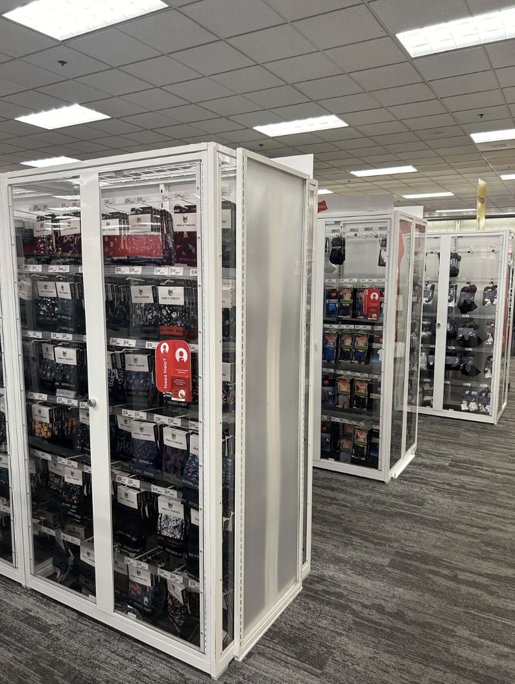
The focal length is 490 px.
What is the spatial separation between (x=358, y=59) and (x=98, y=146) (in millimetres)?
5346

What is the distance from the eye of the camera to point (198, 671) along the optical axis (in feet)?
7.06

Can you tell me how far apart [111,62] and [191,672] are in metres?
5.44

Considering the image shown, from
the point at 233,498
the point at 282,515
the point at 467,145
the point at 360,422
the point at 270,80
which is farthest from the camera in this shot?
the point at 467,145

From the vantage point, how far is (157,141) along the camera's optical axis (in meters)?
8.22

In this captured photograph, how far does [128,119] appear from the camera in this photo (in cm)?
700

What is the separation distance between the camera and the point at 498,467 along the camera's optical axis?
4750 millimetres

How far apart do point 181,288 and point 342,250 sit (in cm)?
261

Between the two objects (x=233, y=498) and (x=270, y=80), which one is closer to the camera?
(x=233, y=498)

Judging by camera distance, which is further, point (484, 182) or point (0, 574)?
point (484, 182)

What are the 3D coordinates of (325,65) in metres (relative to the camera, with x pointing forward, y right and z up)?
(5.07, 0.71, 2.88)

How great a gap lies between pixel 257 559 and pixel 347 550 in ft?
3.60

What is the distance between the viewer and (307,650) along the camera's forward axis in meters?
2.29

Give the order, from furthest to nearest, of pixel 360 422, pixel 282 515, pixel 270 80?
pixel 270 80
pixel 360 422
pixel 282 515

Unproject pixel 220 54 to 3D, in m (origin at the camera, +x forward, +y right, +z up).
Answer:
(4.88, -0.37, 2.88)

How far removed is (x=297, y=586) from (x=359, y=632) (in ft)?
1.34

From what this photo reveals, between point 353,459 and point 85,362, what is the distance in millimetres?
2806

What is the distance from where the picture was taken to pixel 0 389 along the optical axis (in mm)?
2828

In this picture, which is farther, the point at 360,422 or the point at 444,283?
the point at 444,283

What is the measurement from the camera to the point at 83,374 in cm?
248

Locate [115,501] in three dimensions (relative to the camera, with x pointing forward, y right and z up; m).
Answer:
(2.41, -0.71, -0.79)

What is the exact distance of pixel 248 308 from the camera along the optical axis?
211 centimetres

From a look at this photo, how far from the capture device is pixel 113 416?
7.93 ft
